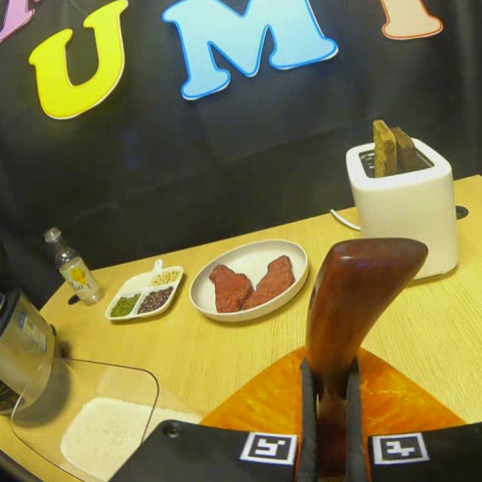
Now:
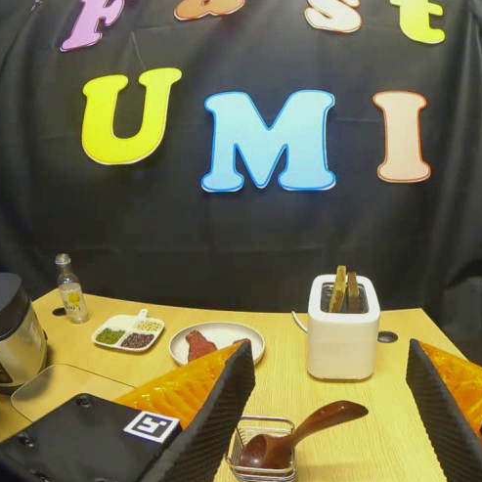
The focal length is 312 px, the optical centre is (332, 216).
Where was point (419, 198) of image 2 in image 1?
[438, 55]
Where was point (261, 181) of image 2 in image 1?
[250, 69]
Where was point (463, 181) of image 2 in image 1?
[481, 32]
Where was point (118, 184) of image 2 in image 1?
[92, 133]
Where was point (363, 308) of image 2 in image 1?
[424, 162]
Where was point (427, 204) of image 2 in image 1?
[449, 61]
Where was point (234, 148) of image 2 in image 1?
[208, 46]
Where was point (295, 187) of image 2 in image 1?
[292, 63]
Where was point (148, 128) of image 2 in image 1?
[106, 63]
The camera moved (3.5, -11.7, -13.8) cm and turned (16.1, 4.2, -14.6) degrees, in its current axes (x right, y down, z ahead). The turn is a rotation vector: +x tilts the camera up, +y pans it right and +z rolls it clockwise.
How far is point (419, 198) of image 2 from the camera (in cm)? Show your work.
Same point in image 1: (438, 55)
Lens distortion: too large to triangulate
Estimated depth ≈ 88.2 cm
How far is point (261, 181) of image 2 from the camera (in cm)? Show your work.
Same point in image 1: (250, 69)
Lens distortion: too large to triangulate
Estimated depth ≈ 79.8 cm
